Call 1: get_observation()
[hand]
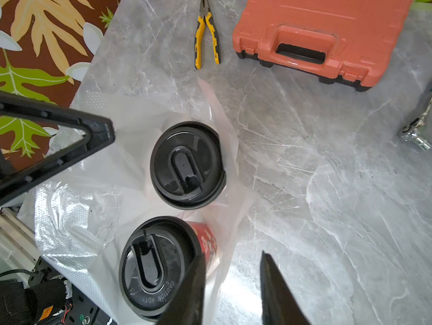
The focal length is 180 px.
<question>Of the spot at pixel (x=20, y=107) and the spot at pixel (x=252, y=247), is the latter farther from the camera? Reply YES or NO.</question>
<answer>YES.</answer>
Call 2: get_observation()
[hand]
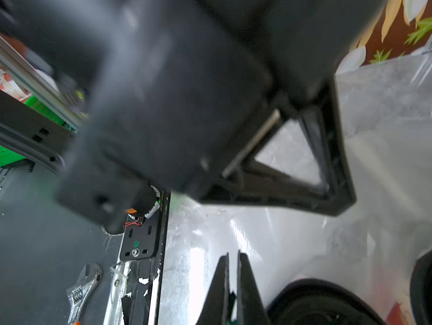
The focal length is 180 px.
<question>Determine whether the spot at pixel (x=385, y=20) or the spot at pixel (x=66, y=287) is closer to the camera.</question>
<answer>spot at pixel (x=66, y=287)</answer>
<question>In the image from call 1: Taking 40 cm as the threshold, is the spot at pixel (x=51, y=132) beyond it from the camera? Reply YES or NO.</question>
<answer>YES.</answer>
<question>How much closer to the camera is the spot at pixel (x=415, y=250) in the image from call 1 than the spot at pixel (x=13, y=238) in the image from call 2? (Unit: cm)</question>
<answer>20.0</answer>
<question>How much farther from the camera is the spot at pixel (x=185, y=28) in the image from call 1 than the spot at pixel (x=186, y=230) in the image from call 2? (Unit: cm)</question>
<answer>10.8</answer>
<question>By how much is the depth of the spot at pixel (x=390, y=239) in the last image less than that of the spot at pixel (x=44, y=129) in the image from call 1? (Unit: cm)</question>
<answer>30.3</answer>
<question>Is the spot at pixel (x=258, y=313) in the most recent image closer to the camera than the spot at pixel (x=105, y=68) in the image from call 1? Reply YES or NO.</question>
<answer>YES.</answer>
